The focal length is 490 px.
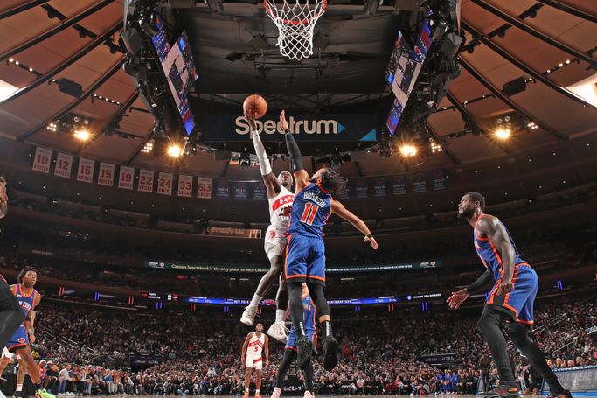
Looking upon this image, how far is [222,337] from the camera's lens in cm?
3408

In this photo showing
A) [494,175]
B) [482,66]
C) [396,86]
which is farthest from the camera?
[494,175]

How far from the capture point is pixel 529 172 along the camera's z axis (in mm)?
31079

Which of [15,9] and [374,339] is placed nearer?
[15,9]

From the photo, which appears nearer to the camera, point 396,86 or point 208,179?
point 396,86

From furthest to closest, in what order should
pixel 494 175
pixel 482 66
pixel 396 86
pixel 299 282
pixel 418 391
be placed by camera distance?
pixel 494 175 > pixel 418 391 > pixel 482 66 > pixel 396 86 > pixel 299 282

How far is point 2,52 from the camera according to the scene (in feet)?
51.2

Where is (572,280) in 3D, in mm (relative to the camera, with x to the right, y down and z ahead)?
(16905, 5022, 30507)

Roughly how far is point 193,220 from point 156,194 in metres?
3.53

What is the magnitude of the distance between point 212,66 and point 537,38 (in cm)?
967

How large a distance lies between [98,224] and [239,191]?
961 centimetres

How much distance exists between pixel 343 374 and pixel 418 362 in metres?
6.89

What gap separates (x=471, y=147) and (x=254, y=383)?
17.0 m

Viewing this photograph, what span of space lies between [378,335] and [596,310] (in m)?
13.6

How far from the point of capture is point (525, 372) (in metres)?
16.6

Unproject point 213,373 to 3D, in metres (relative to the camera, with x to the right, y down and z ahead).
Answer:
(-4.37, 9.00, 25.24)

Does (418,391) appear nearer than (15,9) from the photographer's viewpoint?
No

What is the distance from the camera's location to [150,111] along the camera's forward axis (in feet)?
37.6

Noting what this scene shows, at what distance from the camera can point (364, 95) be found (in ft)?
41.3

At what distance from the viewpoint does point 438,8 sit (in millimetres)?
8931

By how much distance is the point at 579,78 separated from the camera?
18327 mm

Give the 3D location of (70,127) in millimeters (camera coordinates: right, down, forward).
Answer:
(-10331, -3246, 22002)

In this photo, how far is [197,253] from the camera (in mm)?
37271
